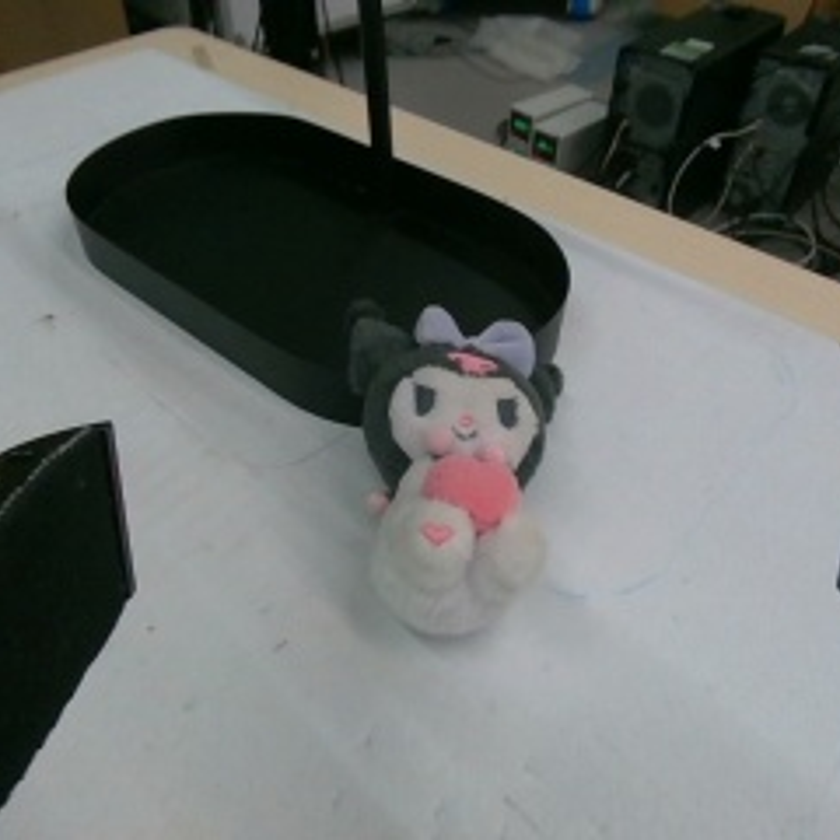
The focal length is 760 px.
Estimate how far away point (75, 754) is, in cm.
22.3
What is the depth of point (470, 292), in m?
0.384
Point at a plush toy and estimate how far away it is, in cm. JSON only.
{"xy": [453, 460], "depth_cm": 23.4}
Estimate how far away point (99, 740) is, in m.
0.226
